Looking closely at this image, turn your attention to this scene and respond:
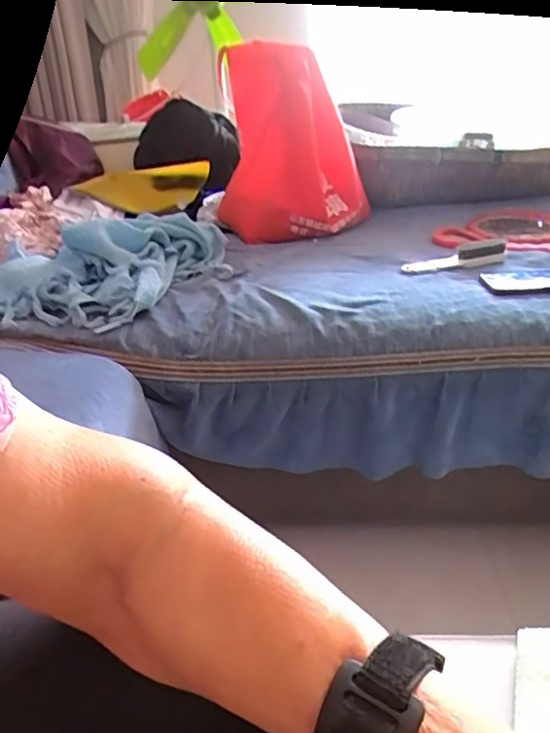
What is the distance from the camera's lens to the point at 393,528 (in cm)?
102.7

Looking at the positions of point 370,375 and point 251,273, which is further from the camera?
point 251,273

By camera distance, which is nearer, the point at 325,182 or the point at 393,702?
the point at 393,702

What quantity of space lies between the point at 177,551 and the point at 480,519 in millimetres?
848

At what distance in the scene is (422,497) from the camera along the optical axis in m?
1.012

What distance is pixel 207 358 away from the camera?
79.9cm

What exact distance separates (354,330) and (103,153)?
3.553ft

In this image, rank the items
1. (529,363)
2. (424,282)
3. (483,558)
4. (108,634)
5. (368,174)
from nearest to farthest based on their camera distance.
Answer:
(108,634) → (529,363) → (424,282) → (483,558) → (368,174)

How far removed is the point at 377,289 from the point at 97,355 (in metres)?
0.418

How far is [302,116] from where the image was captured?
102.2 centimetres

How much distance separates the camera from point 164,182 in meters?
1.463

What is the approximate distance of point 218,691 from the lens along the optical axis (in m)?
0.256

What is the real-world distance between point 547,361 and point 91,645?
0.663m

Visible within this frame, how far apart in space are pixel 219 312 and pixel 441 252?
1.380 ft

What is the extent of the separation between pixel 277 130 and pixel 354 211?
8.25 inches

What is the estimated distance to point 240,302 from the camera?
85.2 cm

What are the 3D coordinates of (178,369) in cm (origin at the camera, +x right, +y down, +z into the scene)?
(-13.0, 0.5, 78.9)

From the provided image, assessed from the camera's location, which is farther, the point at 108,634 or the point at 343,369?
the point at 343,369

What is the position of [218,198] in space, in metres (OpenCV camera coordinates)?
(-0.124, -0.365, 1.278)

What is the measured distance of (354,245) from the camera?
1.062 m

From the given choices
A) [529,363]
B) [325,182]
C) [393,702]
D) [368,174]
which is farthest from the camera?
[368,174]

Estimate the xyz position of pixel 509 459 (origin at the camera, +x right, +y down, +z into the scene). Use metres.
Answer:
(0.329, 0.130, 0.821)

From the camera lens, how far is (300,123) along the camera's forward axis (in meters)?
1.025
